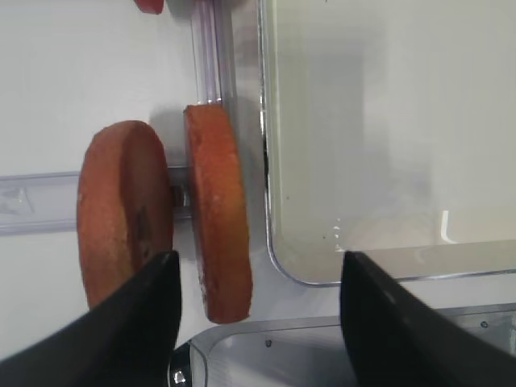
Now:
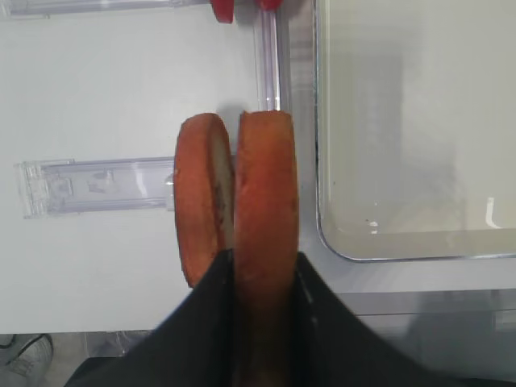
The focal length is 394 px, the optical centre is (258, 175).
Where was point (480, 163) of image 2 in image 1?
[441, 174]
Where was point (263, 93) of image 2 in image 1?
[204, 97]
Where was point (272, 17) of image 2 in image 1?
[210, 8]
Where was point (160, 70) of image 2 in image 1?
[80, 69]
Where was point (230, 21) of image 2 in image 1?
[157, 11]
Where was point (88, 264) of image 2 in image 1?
[0, 298]
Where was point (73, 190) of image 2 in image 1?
out of view
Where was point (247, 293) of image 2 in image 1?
moved
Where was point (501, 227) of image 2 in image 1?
[463, 242]
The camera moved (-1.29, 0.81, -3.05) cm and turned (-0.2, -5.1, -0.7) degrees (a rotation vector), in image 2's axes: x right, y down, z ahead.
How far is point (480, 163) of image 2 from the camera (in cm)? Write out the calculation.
Same point in image 1: (441, 174)
Lens distortion: small
With the camera's turn undone = (441, 174) rotated by (0.2, 5.1, 0.7) degrees = (486, 175)
Parallax in y = 175 - 163 = 12 px
Pixels from centre = 175 - 175 = 0 px
Depth = (focal length * move down - pixels from centre * move ahead) / parallax = (394 * 0.81 - 0 * (-3.05)) / 12 = (319.14 - 0) / 12 = 319.14 / 12 = 26.6 cm
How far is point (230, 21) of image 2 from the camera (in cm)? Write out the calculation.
Same point in image 1: (157, 11)
Lens distortion: small
With the camera's turn undone = (157, 11) rotated by (0.2, 5.1, 0.7) degrees = (195, 11)
Parallax in x = 195 - 230 = -35 px
Pixels from centre = 195 - 258 = -63 px
Depth = (focal length * move right - pixels from centre * move ahead) / parallax = (394 * (-1.29) - (-63) * (-3.05)) / (-35) = (-508.26 - 192.15) / (-35) = -700.41 / (-35) = 20.0 cm
